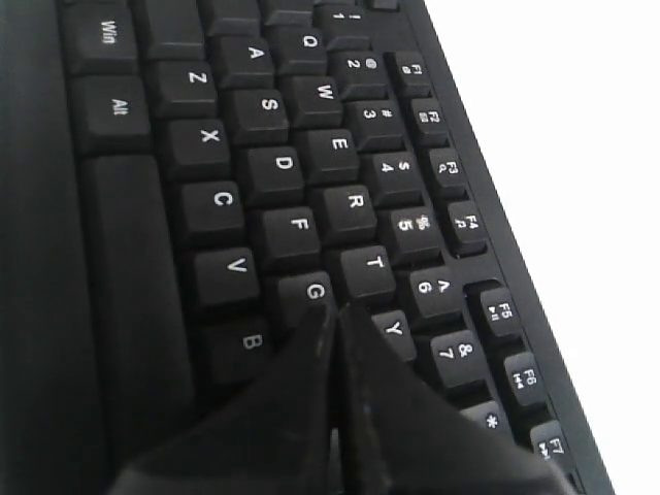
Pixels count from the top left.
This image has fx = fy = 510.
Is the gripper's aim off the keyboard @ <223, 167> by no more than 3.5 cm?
no

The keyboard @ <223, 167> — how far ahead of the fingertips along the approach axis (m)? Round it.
0.03

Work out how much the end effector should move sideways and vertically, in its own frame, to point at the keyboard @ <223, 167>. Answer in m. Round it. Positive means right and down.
[-0.03, -0.04]

